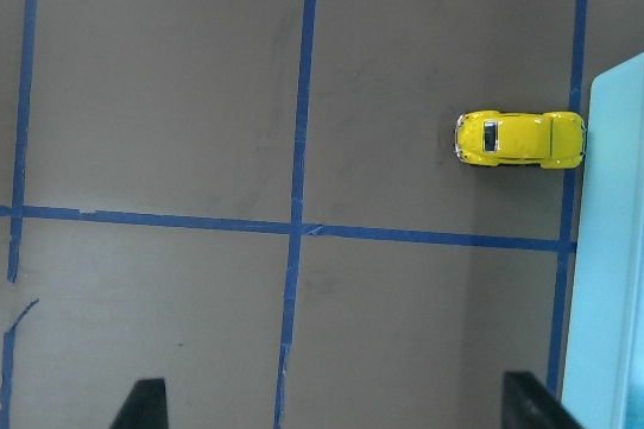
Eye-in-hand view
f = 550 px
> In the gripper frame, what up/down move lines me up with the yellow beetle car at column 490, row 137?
Up 2.8 inches
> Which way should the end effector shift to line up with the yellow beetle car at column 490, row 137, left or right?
Right
